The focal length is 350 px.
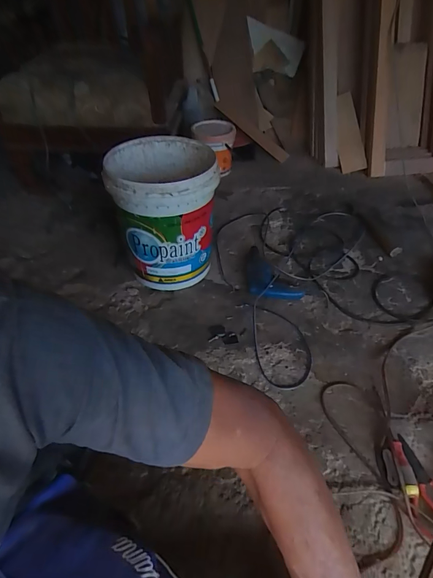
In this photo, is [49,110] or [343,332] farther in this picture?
[49,110]

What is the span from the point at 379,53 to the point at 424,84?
0.25 meters

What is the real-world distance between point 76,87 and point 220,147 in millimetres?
581

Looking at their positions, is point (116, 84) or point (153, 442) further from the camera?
point (116, 84)

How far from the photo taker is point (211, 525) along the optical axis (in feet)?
2.15

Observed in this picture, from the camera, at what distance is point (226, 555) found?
0.62 meters

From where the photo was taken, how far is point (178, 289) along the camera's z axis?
3.518ft

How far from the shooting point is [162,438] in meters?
0.26

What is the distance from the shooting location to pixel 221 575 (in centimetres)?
60.3

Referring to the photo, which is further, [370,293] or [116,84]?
[116,84]

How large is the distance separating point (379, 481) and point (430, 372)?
0.33 metres

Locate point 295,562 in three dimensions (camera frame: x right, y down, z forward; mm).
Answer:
(72, 248, 313)

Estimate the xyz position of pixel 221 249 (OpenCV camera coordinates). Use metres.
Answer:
(0.019, -0.141, 1.231)

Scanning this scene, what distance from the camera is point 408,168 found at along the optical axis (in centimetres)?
159.7

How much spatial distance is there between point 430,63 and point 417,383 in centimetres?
154.0

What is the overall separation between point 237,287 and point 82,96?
2.757 feet

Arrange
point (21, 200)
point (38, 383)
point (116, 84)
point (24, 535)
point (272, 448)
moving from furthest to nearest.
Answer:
point (21, 200), point (116, 84), point (24, 535), point (272, 448), point (38, 383)

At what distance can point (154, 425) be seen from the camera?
250mm

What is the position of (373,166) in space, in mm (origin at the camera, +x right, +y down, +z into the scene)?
(728, -569, 1605)

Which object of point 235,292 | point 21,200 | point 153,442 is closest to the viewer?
point 153,442

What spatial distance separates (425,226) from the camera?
4.351 feet

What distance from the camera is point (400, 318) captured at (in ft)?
3.31

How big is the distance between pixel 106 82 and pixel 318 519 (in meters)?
1.46
